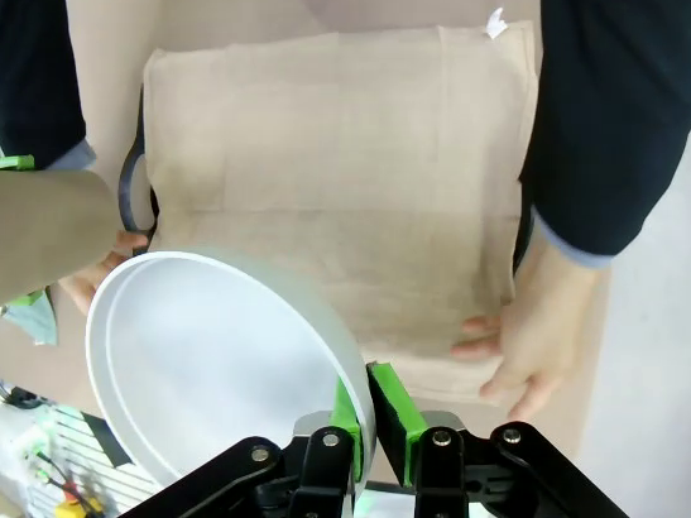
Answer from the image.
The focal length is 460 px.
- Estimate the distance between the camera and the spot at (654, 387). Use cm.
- Roughly 121.7 centimetres.
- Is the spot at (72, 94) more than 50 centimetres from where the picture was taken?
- No.
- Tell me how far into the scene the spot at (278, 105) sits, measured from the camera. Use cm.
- Roughly 43.6 centimetres.
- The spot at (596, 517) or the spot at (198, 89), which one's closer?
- The spot at (596, 517).
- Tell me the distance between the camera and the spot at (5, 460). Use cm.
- Roughly 67.1 centimetres.
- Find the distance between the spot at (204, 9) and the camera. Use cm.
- Roughly 44.1 centimetres.
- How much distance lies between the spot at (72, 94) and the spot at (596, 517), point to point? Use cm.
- Roughly 38.8 centimetres.
